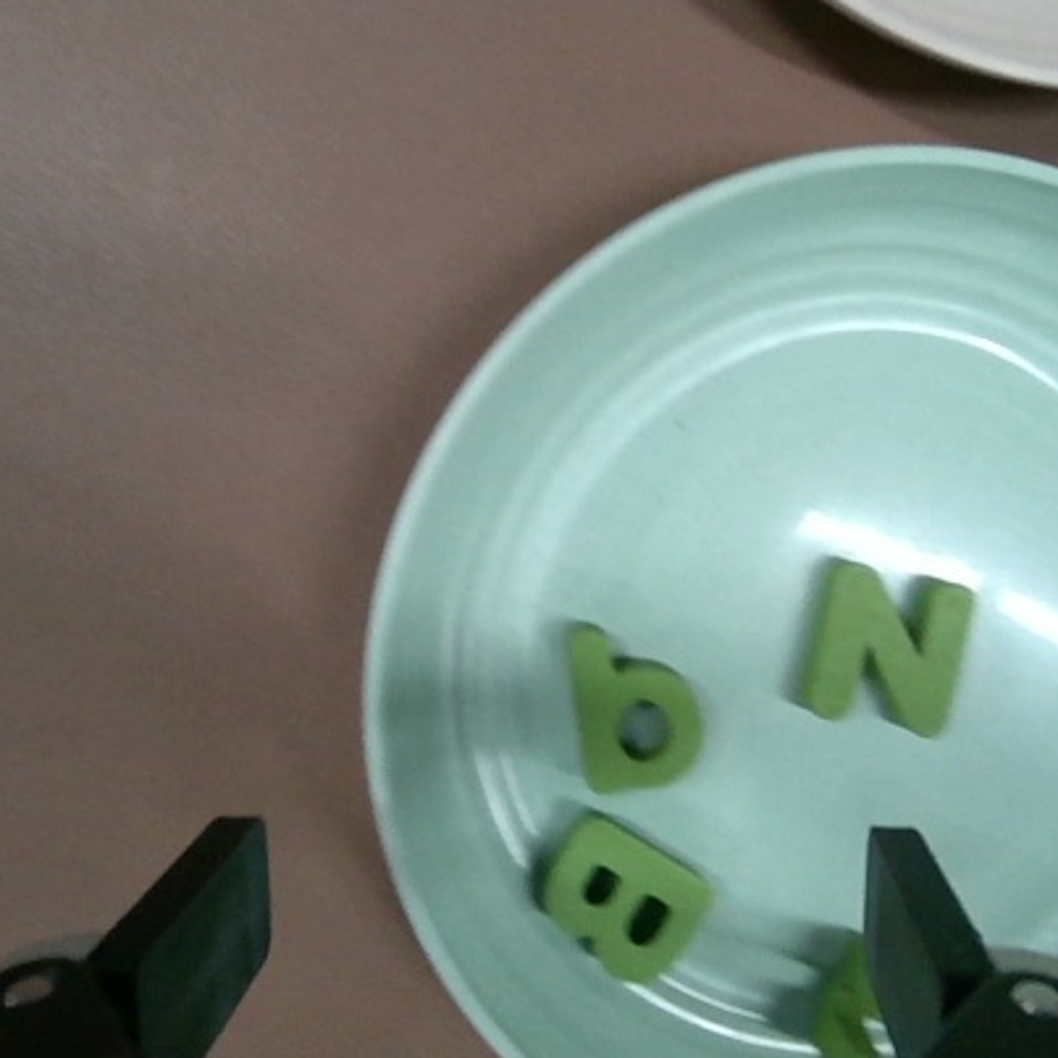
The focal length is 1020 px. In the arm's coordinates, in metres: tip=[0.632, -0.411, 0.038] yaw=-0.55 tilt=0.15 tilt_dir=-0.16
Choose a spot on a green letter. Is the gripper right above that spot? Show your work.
Green letter: at (615, 891)
Where the gripper would land: (555, 802)
Offset right in the picture ≈ 0.011 m
Offset up in the picture ≈ -0.017 m
Picture right, in the arm's axes = (cos(yaw), sin(yaw)) = (cos(-0.55), sin(-0.55)) = (0.853, -0.523)
Picture up, in the arm's axes = (-sin(yaw), cos(yaw)) = (0.523, 0.853)
Move = offset right × picture right + offset up × picture up = 0.011 × (0.853, -0.523) + (-0.017) × (0.523, 0.853) = (0.000, -0.020) m
Target = tip + move = (0.632, -0.411) + (0.000, -0.020) = (0.632, -0.431) m
Length of the move = √(0.000² + (-0.020)²) = 0.02000 m
Lined up (within 0.02 m)? 0.02000 ≥ 0.02, so no
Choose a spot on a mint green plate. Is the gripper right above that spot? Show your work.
Mint green plate: at (959, 366)
Where the gripper would land: (555, 802)
Offset right in the picture ≈ 0.083 m
Offset up in the picture ≈ 0.084 m
Picture right, in the arm's axes = (cos(yaw), sin(yaw)) = (cos(-0.55), sin(-0.55)) = (0.853, -0.523)
Picture up, in the arm's axes = (-sin(yaw), cos(yaw)) = (0.523, 0.853)
Move = offset right × picture right + offset up × picture up = 0.083 × (0.853, -0.523) + 0.084 × (0.523, 0.853) = (0.115, 0.028) m
Target = tip + move = (0.632, -0.411) + (0.115, 0.028) = (0.747, -0.383) m
Length of the move = √(0.115² + 0.028²) = 0.118 m
Lined up (within 0.02 m)? 0.118 ≥ 0.02, so no
